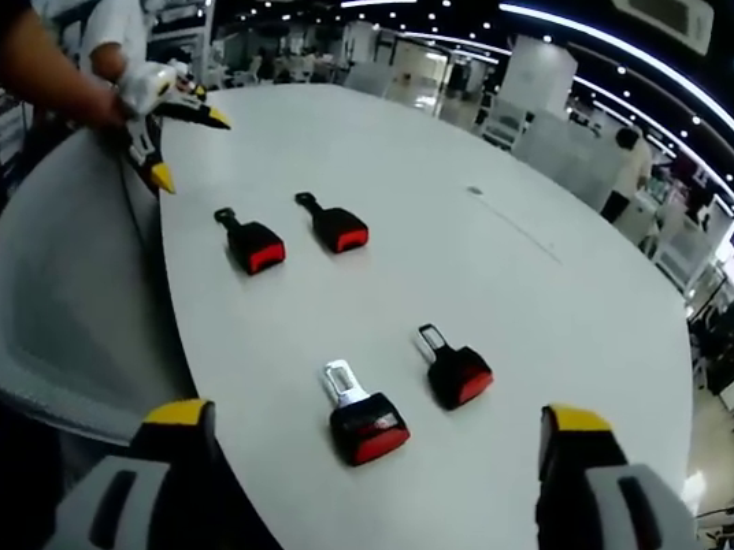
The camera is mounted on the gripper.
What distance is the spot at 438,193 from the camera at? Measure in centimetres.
That's 54.9 cm.
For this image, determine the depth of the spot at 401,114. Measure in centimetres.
It's 113.6 cm away.
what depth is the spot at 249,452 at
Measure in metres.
0.177 m from the camera.
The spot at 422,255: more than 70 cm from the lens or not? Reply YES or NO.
NO
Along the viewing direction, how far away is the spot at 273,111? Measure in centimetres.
Close to 88.0 cm.
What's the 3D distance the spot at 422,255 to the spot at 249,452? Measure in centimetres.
Roughly 31.2 cm.
